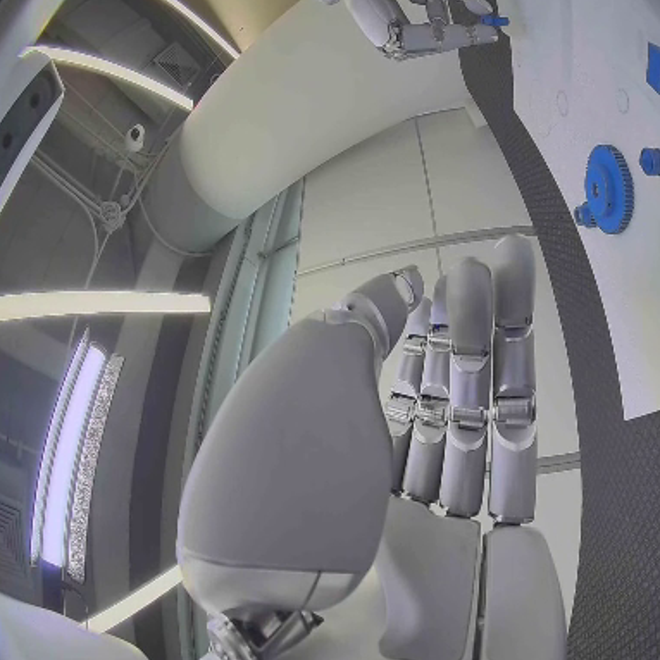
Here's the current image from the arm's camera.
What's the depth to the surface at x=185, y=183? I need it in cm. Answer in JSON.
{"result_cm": 133}

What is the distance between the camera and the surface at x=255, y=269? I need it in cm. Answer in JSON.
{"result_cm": 211}

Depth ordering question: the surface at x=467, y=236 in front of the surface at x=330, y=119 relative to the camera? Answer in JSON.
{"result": true}

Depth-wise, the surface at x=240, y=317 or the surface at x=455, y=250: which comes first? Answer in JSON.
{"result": "surface at x=455, y=250"}

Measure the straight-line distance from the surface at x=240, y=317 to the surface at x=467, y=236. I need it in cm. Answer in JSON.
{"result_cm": 170}

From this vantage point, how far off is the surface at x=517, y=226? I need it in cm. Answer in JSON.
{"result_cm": 84}

